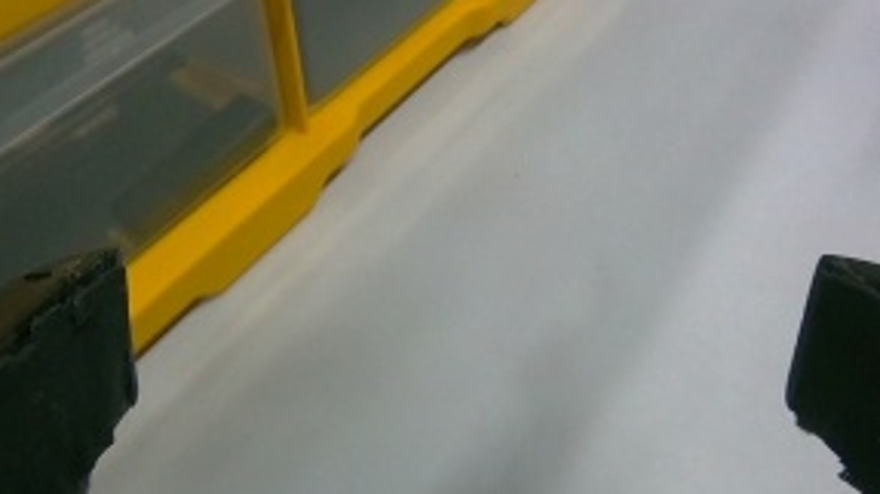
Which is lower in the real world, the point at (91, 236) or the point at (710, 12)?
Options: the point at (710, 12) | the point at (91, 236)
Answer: the point at (710, 12)
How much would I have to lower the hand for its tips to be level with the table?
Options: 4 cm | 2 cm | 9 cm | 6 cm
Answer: 9 cm
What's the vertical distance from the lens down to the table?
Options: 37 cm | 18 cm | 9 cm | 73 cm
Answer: 18 cm
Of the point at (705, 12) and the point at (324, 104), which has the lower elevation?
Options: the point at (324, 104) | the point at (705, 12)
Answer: the point at (705, 12)
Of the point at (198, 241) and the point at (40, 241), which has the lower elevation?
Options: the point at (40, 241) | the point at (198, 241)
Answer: the point at (198, 241)
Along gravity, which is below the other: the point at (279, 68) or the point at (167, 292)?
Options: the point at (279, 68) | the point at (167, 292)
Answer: the point at (167, 292)
